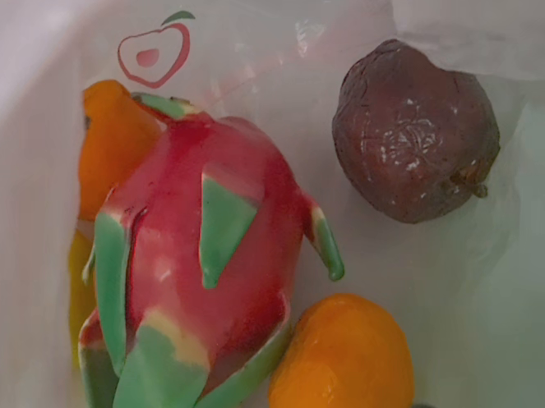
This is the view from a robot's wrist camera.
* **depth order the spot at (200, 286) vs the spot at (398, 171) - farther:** spot at (398, 171)
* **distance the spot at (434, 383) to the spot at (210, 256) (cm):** 11.6
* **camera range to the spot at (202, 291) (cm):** 21.5
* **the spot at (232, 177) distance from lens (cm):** 21.9
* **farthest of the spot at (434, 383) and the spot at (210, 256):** spot at (434, 383)
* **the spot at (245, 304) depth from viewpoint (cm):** 22.4
